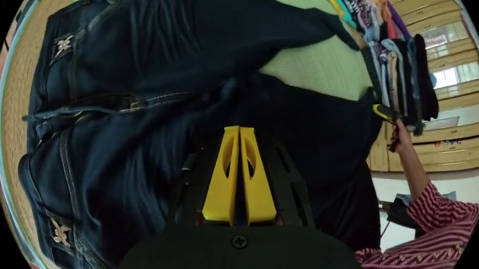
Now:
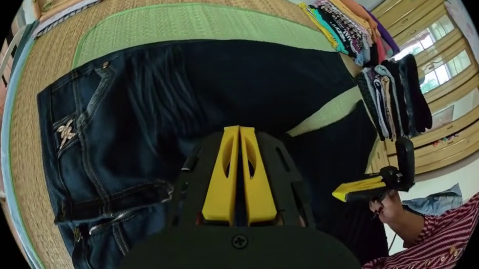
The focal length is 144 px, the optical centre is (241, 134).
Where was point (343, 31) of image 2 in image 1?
[351, 3]
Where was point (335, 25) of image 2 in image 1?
out of view
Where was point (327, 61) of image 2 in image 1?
[329, 22]
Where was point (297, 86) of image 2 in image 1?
[287, 28]
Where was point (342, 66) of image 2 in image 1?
[346, 34]
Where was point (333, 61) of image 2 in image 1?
[336, 26]
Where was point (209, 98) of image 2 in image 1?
[181, 18]
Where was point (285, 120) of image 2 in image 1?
[267, 51]
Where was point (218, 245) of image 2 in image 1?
on the gripper
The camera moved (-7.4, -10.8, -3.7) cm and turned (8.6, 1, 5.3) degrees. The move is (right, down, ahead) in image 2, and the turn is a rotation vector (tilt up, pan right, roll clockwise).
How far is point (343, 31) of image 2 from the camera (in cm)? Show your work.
Same point in image 1: (351, 3)
Lens distortion: too large to triangulate
Depth ≈ 63.8 cm
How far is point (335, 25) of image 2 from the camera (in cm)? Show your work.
Same point in image 1: out of view, so can't triangulate
Depth ≈ 65.8 cm
